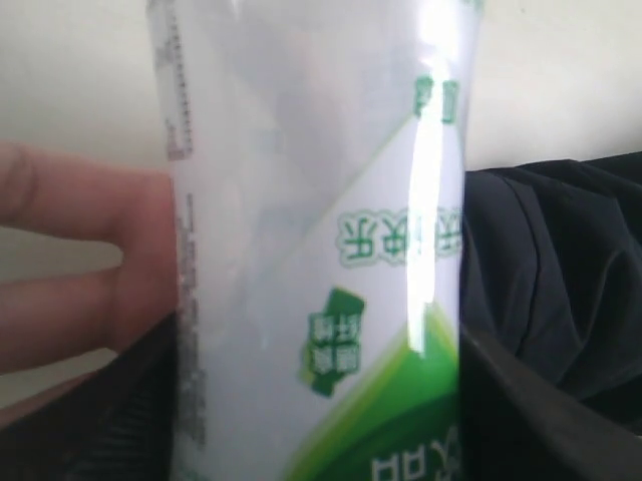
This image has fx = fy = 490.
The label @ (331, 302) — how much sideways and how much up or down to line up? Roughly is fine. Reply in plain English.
You point straight at the label @ (331, 302) after moving 0.00 metres to the right and 0.03 metres up.

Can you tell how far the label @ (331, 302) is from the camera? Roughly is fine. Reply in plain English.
The label @ (331, 302) has a depth from the camera of 0.08 metres.

